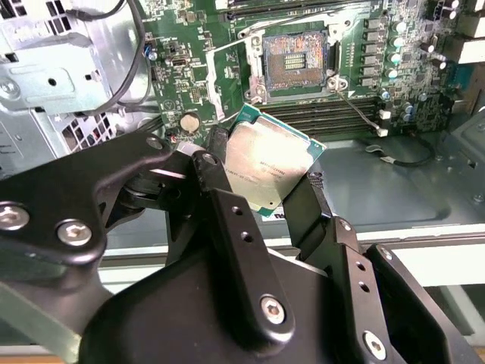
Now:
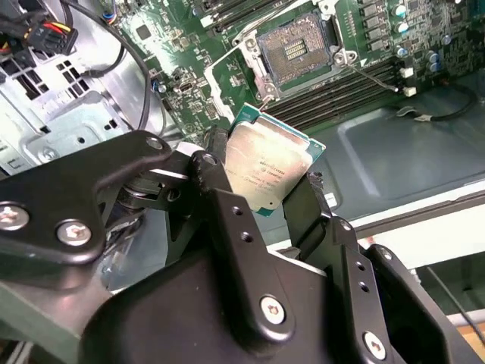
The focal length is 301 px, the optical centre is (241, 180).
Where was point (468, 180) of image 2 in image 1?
[415, 224]
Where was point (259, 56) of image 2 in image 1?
[260, 56]
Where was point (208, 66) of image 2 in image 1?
[209, 49]
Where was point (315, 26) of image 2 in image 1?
[320, 46]
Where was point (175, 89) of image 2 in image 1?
[167, 61]
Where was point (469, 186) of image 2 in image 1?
[416, 229]
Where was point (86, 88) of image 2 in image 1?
[68, 27]
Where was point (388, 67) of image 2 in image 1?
[370, 104]
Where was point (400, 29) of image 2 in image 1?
[390, 75]
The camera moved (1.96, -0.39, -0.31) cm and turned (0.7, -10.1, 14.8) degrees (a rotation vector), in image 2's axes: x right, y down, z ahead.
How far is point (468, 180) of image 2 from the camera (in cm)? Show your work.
Match in image 1: (415, 224)
Lens distortion: small
With the camera's turn undone = (415, 224) rotated by (-0.7, 10.1, -14.8) degrees = (502, 174)
Parallax in x = 502 - 468 = 34 px
Pixels from centre = 502 - 241 = 261 px
Depth = (focal length * move right - pixels from centre * move ahead) / parallax = (301 * 1.96 - 261 * (-0.31)) / 34 = (589.96 - (-80.91)) / 34 = 670.87 / 34 = 19.7 cm
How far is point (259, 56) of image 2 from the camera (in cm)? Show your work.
Match in image 1: (260, 56)
Lens distortion: small
With the camera's turn undone = (260, 56) rotated by (-0.7, 10.1, -14.8) degrees = (281, 51)
Parallax in x = 281 - 259 = 22 px
Pixels from centre = 281 - 241 = 40 px
Depth = (focal length * move right - pixels from centre * move ahead) / parallax = (301 * 1.96 - 40 * (-0.31)) / 22 = (589.96 - (-12.4)) / 22 = 602.36 / 22 = 27.4 cm
